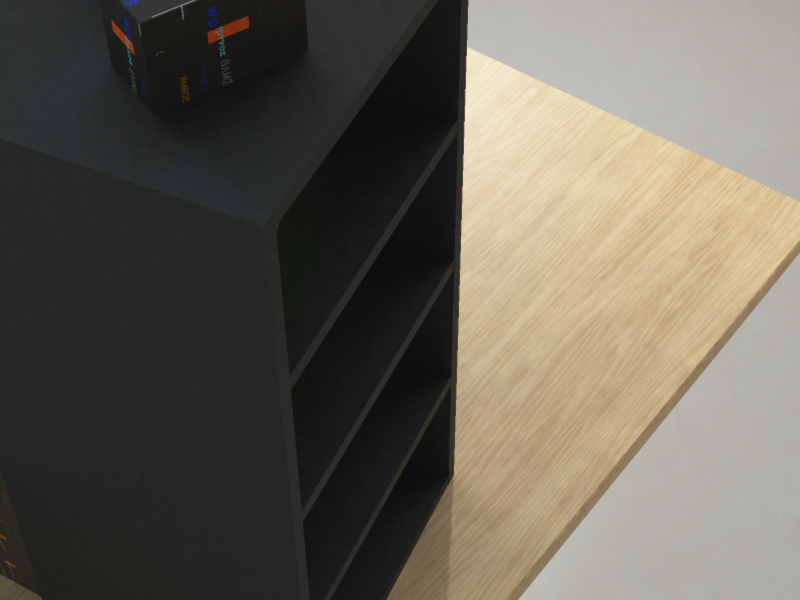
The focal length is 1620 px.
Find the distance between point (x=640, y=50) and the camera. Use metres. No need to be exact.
About 3.3 metres.

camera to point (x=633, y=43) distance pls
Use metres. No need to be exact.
About 3.3 metres.

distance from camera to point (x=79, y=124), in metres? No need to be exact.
About 1.1 metres.

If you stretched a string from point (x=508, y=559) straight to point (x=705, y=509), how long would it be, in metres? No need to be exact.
About 0.9 metres.

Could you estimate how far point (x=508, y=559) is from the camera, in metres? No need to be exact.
About 1.7 metres.

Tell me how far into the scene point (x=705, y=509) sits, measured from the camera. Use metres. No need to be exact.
About 2.6 metres.

